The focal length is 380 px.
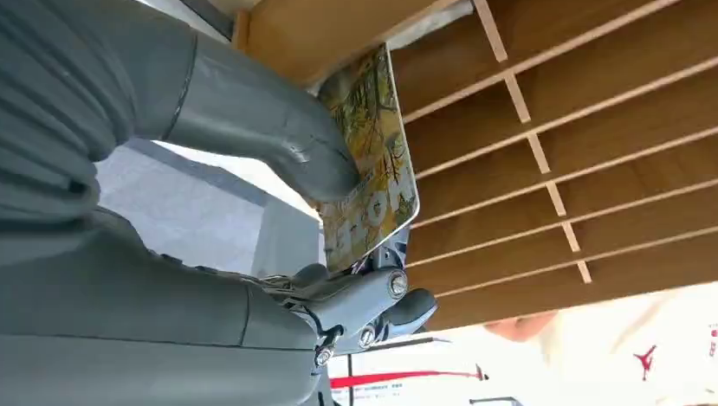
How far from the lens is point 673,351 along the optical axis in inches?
23.47

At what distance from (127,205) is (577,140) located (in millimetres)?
2077

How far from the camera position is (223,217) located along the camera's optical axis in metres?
2.054

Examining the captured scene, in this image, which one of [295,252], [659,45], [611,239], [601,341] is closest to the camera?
[659,45]

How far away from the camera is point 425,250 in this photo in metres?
0.212

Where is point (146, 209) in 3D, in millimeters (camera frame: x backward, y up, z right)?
(-1889, -35, -1077)

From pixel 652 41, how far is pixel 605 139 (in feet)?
0.130

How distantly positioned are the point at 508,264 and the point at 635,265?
0.065 meters

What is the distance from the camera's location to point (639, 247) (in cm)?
18.1

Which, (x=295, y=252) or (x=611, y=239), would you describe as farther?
(x=295, y=252)

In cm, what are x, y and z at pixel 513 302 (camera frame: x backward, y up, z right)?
(-22.3, -5.9, 9.2)

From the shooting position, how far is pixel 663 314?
599 mm

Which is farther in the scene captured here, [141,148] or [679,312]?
[141,148]

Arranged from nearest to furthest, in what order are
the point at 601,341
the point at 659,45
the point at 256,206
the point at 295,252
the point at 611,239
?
the point at 659,45
the point at 611,239
the point at 601,341
the point at 295,252
the point at 256,206

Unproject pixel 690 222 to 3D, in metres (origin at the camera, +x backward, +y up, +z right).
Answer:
(-0.172, -0.009, 0.154)

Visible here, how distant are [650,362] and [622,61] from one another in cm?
65.2

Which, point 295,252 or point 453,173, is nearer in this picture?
point 453,173

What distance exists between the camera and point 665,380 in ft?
1.944

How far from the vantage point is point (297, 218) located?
1.492 metres

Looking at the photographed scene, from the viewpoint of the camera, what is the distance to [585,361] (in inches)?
23.38

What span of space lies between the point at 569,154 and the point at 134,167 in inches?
68.13

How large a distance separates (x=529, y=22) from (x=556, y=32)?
0.012 meters

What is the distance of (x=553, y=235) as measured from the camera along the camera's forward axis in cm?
20.1
